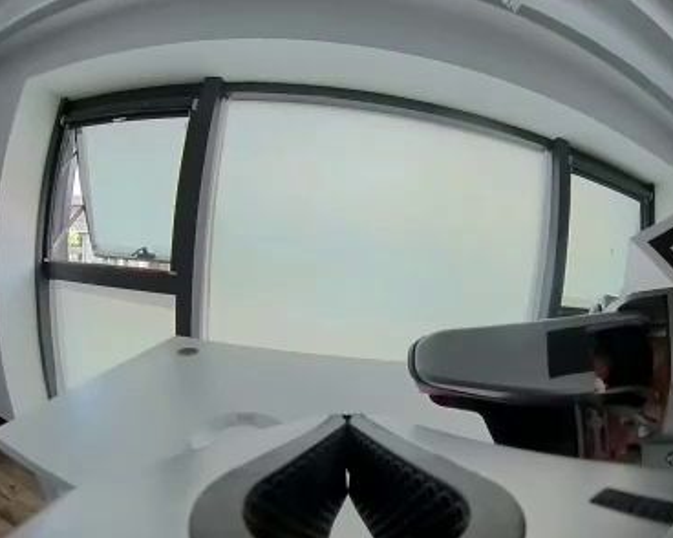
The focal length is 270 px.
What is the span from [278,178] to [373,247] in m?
0.492

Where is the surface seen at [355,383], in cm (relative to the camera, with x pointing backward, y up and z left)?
(-61.0, -26.6, -4.4)

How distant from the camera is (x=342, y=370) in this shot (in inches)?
26.66

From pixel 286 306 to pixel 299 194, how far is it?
469 mm

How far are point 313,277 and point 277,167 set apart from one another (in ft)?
1.596

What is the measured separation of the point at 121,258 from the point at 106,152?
55.0cm

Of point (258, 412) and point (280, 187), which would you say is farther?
point (280, 187)

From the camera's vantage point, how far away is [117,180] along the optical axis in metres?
1.146

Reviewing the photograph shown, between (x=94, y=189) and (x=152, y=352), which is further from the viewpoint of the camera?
(x=94, y=189)

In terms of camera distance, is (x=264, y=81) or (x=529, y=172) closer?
(x=264, y=81)

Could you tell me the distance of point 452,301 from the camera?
45.70 inches

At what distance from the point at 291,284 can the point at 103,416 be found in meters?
0.837

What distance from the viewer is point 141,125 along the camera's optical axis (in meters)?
1.110

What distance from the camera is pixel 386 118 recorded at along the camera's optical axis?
1.107 meters

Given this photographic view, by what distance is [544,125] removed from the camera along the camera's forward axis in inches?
38.79

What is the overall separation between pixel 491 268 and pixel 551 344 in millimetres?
1238

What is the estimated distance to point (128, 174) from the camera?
1144 millimetres

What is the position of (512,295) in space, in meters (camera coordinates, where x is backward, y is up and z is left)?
(-1.168, -0.123, -0.837)

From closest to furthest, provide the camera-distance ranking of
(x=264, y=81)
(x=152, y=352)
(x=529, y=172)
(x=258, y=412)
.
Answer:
(x=258, y=412)
(x=152, y=352)
(x=264, y=81)
(x=529, y=172)

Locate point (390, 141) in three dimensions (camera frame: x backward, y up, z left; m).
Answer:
(-1.114, 0.548, -0.228)

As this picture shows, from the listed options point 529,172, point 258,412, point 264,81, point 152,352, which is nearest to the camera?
point 258,412

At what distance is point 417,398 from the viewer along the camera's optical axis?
0.552 metres

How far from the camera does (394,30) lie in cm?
76.1
